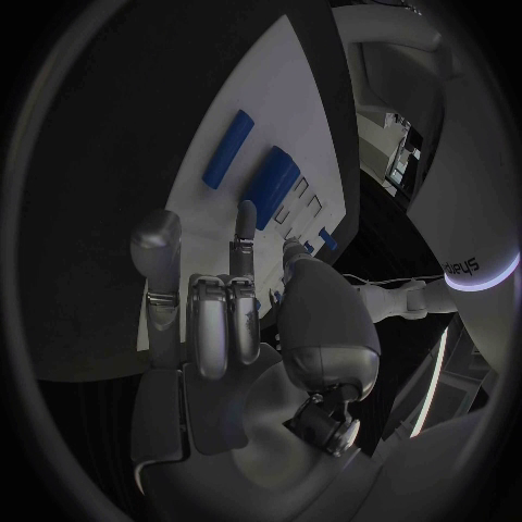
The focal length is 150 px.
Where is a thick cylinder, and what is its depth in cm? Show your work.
Location: (272, 185)
Edge pixels: (252, 178), (283, 198)
Span in pixels = sqrt((283 - 252)**2 + (198 - 178)**2) = 37 px
Actual span ~ 3.1 cm
Distance from the camera = focal length * actual span / span in pixels = 150 * 3.1 / 37 = 12.6 cm
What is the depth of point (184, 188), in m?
0.104
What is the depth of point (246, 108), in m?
0.089
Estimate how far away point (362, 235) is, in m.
1.134
